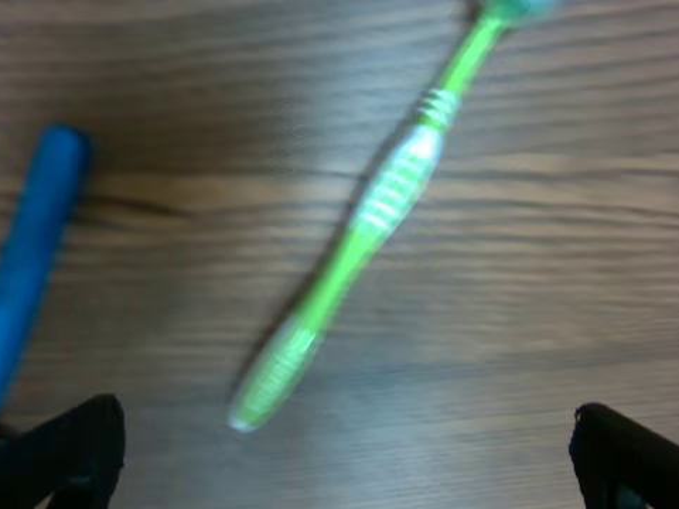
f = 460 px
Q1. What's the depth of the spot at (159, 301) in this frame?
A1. 15.0 centimeters from the camera.

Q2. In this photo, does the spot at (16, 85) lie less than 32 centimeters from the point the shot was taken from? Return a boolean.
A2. true

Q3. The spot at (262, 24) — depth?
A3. The camera is 13.4 centimeters from the spot at (262, 24).

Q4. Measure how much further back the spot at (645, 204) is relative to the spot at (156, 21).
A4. Around 3.7 centimeters, I think.

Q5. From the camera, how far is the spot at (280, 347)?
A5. It's roughly 15.5 centimeters from the lens.

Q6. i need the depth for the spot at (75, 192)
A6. About 13.5 centimeters from the camera.

